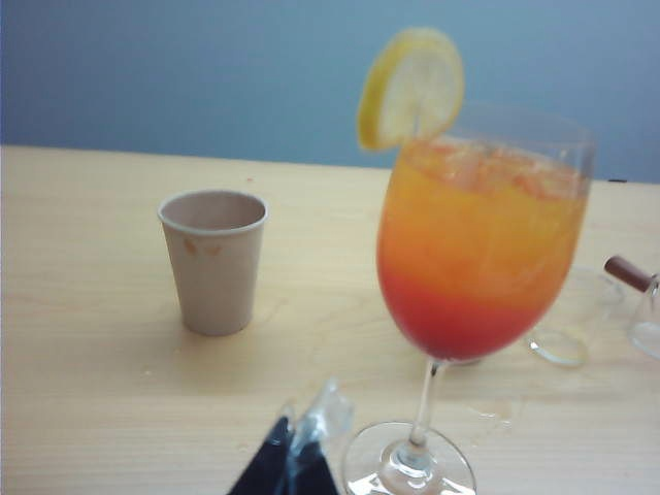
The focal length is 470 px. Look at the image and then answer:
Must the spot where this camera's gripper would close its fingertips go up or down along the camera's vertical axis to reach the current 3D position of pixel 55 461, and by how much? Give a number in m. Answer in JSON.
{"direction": "down", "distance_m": 0.075}

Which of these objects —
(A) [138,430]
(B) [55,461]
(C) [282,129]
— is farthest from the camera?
(C) [282,129]

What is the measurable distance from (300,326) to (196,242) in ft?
0.374

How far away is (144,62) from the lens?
2.073ft

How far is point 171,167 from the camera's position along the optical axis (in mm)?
658

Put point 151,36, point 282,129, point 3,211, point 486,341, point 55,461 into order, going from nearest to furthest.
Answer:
point 486,341 < point 55,461 < point 3,211 < point 151,36 < point 282,129

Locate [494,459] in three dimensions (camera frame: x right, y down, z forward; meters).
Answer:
(0.093, 0.126, 0.280)

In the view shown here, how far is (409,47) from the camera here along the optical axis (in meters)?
0.161

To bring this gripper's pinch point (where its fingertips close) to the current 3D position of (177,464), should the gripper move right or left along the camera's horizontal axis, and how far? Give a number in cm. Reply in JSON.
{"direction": "left", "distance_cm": 7.8}

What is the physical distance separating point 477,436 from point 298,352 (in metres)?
0.134

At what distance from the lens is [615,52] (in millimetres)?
681

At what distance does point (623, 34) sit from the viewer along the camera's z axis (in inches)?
26.37

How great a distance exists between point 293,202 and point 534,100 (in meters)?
0.410

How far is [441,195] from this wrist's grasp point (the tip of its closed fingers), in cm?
9.5

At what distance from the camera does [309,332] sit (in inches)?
14.45

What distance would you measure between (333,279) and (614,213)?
0.469 metres

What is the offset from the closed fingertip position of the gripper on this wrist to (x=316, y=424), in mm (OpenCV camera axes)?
(-5, 70, 194)

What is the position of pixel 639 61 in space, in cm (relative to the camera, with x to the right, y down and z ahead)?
(44.4, -27.7, 69.1)

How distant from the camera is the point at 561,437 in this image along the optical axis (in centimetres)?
30.0

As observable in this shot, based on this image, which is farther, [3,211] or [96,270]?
[3,211]

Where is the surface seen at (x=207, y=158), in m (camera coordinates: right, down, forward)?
(-0.198, -0.137, 0.707)

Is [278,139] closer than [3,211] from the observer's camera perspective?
No

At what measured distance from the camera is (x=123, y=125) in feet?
2.200

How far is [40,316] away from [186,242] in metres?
0.143

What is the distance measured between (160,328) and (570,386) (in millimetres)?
307

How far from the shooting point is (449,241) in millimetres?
159

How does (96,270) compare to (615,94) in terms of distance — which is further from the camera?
(615,94)
